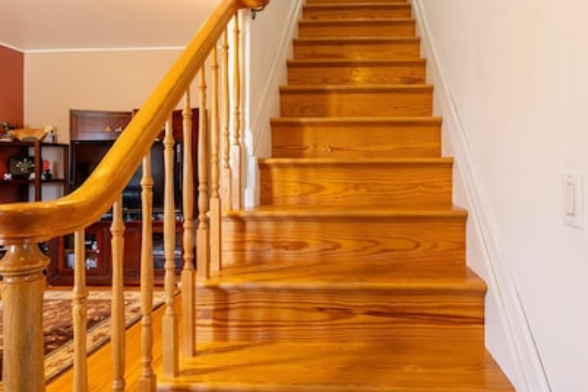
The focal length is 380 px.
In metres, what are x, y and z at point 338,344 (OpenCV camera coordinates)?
(0.15, 0.45, 1.18)

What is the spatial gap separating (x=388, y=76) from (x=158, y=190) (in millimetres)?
2862

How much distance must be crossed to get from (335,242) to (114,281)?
713mm

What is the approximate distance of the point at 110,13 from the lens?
3.73 meters

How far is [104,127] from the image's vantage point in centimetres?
457

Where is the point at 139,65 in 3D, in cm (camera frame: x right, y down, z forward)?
(-175, -155, 466)

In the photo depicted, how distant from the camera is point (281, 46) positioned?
6.94 feet

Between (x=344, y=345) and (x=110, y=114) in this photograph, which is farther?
(x=110, y=114)

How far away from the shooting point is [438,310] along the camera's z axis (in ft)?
3.68

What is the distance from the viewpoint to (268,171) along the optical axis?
1.61 m

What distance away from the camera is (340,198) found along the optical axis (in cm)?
155

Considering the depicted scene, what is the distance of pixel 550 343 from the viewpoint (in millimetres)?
766

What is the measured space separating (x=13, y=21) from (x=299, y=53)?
10.5 ft

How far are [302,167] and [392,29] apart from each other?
146 centimetres

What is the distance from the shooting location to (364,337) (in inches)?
45.8

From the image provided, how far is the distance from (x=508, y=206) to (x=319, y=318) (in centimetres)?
64

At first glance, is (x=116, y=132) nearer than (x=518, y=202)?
No

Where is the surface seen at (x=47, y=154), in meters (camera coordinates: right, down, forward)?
(-2.69, -0.49, 4.67)

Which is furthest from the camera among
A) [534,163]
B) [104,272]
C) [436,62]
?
[104,272]

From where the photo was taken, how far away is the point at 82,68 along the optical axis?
4.75 m

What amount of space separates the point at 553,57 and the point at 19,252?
3.27 ft

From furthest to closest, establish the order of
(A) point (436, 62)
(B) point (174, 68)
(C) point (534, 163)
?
(A) point (436, 62)
(B) point (174, 68)
(C) point (534, 163)
